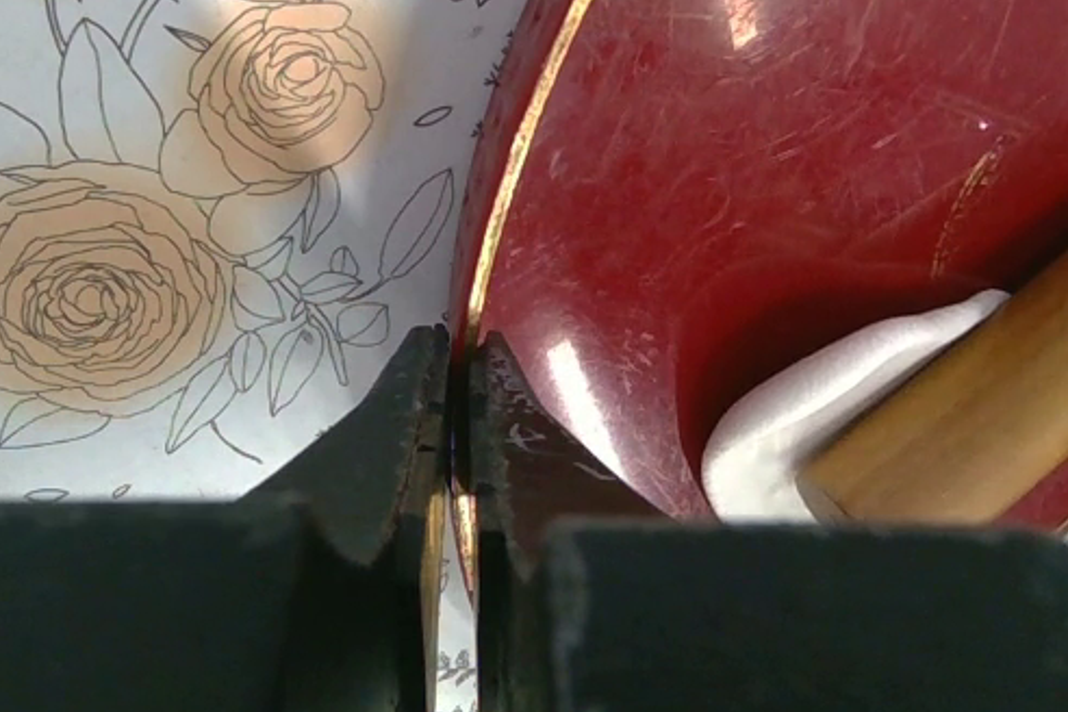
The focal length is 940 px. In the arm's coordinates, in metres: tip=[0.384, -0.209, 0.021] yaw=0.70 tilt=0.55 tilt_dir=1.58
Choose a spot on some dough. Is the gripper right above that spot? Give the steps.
Dough: at (828, 393)
Where the gripper would land: (433, 314)
Offset right in the image ≈ 0.075 m
Offset up in the image ≈ -0.025 m
Image right, in the arm's axes = (cos(yaw), sin(yaw)) = (cos(0.70), sin(0.70)) = (0.765, 0.644)
Image up, in the arm's axes = (-sin(yaw), cos(yaw)) = (-0.644, 0.765)
Move = offset right × image right + offset up × image up = 0.075 × (0.765, 0.644) + (-0.025) × (-0.644, 0.765) = (0.073, 0.029) m
Target = tip + move = (0.384, -0.209) + (0.073, 0.029) = (0.457, -0.180) m
Distance to move = √(0.073² + 0.029²) = 0.079 m
Lined up (within 0.02 m)? 0.079 ≥ 0.02, so no
